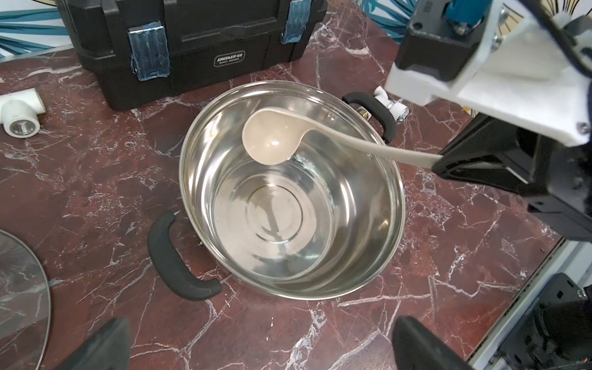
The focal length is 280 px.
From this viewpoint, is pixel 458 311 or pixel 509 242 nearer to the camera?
pixel 458 311

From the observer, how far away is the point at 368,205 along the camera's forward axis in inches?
14.96

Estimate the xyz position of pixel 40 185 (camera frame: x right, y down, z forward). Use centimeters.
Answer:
(-34.0, 0.1, 32.5)

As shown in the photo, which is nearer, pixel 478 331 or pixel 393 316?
pixel 393 316

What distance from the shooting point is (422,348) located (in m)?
0.086

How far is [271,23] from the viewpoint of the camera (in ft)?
1.437

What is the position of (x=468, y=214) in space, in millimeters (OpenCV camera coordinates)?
(296, 46, 528)

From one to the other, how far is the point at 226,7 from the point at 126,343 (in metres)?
0.404

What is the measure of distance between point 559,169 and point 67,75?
1.930ft

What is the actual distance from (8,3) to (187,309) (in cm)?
51.1

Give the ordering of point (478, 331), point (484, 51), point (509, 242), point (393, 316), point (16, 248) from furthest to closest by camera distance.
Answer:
point (509, 242)
point (478, 331)
point (393, 316)
point (16, 248)
point (484, 51)

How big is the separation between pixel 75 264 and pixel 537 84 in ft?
1.414

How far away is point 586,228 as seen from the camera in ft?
0.511

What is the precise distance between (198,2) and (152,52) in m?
0.087

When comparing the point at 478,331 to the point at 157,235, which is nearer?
the point at 157,235

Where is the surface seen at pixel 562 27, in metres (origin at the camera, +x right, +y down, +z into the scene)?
(0.108, -0.061, 0.125)

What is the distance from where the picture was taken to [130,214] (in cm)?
34.7

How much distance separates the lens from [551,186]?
0.471ft

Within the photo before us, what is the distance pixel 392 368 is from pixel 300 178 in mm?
263

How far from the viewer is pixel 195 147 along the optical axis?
0.305 metres

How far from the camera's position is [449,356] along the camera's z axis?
0.081 meters

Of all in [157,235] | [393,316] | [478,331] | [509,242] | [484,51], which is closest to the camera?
[484,51]

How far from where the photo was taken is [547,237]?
55.7 cm
